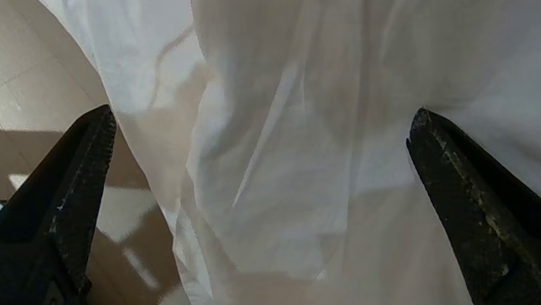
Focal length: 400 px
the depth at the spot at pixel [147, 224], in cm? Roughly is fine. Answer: 86 cm.
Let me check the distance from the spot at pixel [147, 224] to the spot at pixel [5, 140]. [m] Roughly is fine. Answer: 0.41 m.
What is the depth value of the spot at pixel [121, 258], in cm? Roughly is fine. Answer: 85 cm.
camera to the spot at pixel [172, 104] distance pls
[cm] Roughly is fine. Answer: 40 cm.
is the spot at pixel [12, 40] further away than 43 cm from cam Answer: Yep.
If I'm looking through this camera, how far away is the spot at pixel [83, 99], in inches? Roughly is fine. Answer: 38 in.
